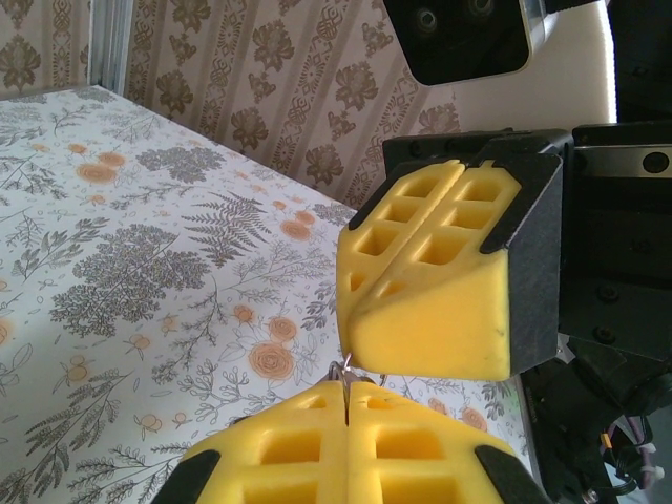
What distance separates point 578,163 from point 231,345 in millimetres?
297

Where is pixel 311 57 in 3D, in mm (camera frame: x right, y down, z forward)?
(-43, -295, 615)

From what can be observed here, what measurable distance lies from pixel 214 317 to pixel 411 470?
0.33 meters

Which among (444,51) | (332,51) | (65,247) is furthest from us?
(332,51)

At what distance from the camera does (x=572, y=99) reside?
0.13 meters

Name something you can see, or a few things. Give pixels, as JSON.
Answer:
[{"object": "keyring", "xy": [341, 368]}]

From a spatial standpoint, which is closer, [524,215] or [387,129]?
[524,215]

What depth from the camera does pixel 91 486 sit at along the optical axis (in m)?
0.23

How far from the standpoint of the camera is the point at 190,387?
0.30 meters

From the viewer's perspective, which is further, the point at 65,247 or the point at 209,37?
the point at 209,37

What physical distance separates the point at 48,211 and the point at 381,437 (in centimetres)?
43.3

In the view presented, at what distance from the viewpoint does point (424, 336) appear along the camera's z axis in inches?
3.67

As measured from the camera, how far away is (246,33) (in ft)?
2.04

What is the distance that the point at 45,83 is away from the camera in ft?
1.99

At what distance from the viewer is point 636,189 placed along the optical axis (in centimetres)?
11.8

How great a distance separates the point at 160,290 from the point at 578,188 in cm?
33.9

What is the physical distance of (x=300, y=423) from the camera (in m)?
0.07

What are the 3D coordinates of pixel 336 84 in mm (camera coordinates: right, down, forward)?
(-5, -258, 626)
